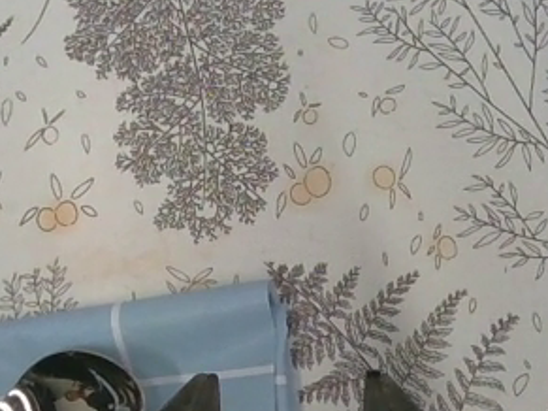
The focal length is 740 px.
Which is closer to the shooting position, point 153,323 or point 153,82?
point 153,323

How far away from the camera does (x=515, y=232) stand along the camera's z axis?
25.8cm

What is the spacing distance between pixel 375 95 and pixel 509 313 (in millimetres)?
92

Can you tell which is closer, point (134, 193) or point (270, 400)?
point (270, 400)

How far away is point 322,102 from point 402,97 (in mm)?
29

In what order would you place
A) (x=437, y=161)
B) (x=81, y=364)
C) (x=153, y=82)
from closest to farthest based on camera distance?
(x=81, y=364) < (x=437, y=161) < (x=153, y=82)

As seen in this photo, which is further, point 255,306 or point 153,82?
point 153,82

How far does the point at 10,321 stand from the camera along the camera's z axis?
0.27 m

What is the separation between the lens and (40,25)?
11.84 inches

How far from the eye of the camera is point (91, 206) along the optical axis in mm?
283

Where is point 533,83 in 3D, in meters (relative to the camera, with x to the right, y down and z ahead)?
(0.093, -0.043, 0.268)

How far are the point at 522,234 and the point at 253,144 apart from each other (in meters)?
0.10

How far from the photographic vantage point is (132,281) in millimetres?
275

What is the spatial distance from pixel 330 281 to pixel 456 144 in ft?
0.22

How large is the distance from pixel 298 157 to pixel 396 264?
53 mm

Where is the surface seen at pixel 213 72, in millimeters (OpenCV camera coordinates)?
(-22, -49, 286)

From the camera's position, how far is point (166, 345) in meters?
0.26

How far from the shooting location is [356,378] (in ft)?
0.84

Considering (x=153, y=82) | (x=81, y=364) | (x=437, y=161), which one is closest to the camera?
(x=81, y=364)

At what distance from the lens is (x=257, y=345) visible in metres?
0.25

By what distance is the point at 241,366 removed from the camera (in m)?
0.25

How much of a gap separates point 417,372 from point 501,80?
0.357 ft

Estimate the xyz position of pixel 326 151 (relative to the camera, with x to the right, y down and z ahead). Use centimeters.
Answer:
(1.9, -1.9, 27.4)
